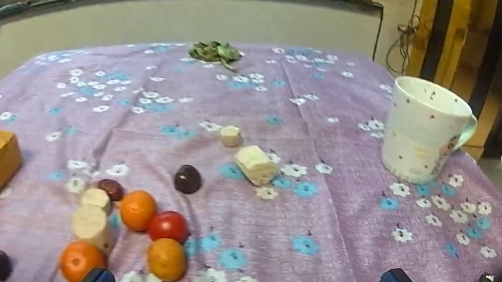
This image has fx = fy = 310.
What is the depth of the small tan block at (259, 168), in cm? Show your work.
Real size ≈ 4.3 cm
Edges: (240, 149), (270, 180)
Size in pixels = √((270 − 240)² + (180 − 149)²) = 43 px
Depth = focal length × real size ÷ size in pixels = 310 × 4.3 ÷ 43 = 31.0 cm
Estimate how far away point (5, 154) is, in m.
0.283
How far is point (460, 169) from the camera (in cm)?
35.0
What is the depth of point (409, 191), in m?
0.323
